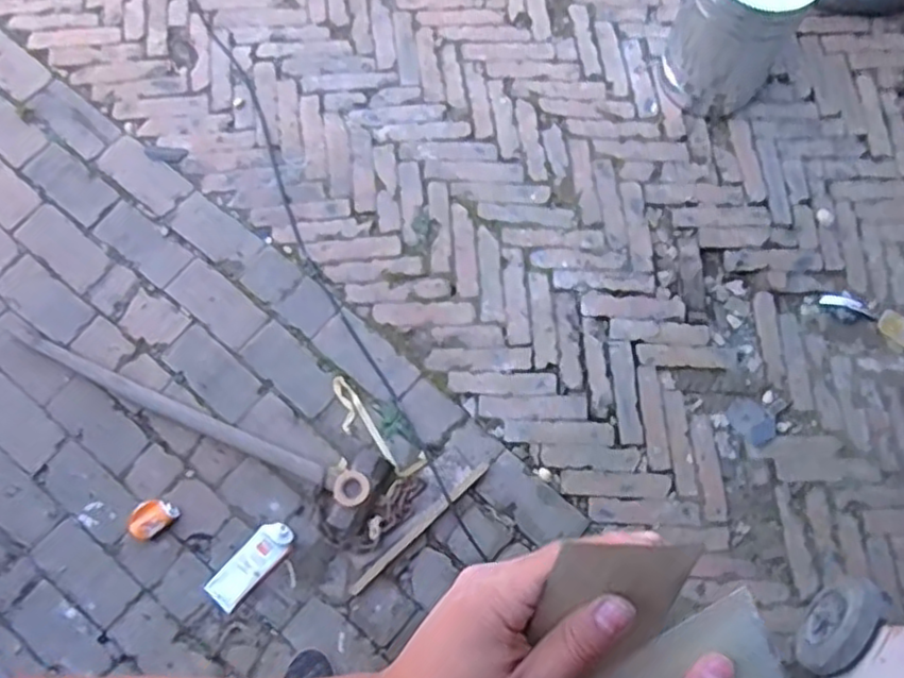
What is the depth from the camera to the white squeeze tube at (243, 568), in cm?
140.8
